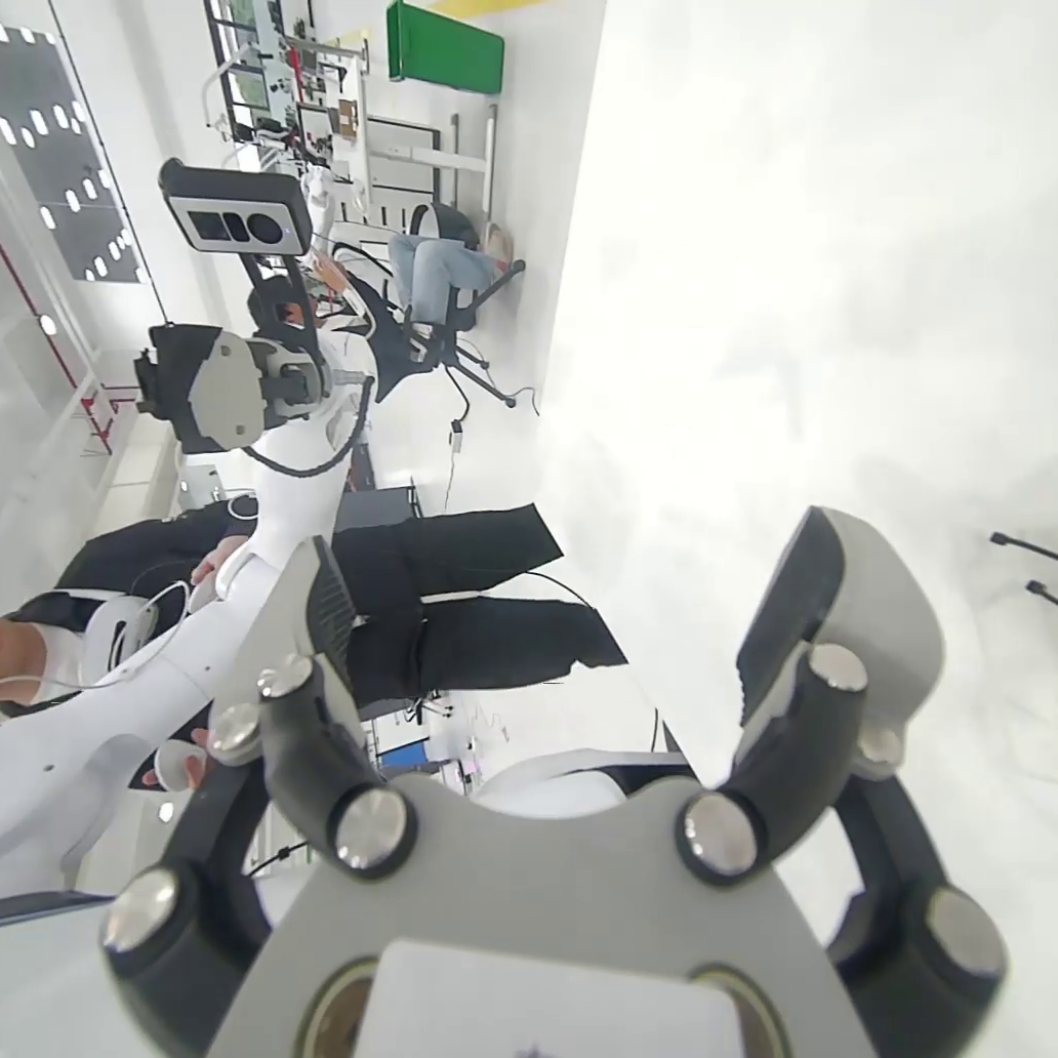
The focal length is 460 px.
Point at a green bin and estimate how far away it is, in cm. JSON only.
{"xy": [431, 46], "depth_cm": 190.5}
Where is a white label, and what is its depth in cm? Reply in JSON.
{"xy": [449, 1013], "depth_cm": 4.4}
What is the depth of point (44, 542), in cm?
426.4
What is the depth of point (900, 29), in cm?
20.1
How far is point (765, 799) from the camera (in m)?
0.06
